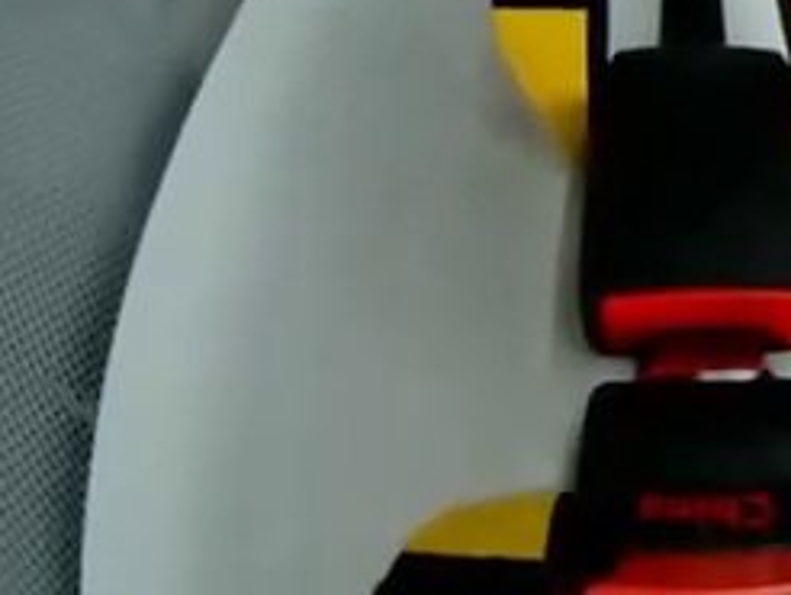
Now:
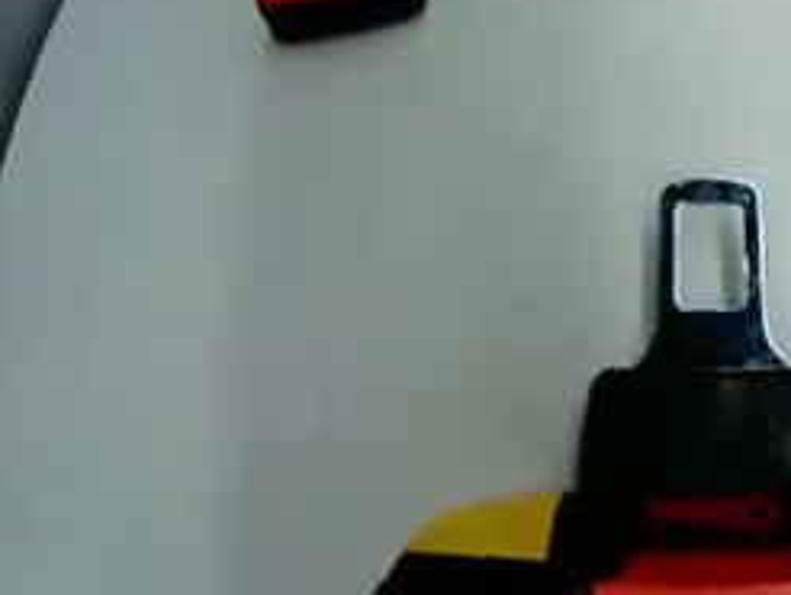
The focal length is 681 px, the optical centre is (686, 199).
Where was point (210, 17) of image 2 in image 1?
[413, 477]
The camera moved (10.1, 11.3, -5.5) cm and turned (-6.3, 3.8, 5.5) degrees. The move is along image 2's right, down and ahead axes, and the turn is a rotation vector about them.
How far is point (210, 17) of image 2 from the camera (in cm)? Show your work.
In image 1: (413, 477)
Lens distortion: too large to triangulate
Depth by eye ≈ 18.5 cm
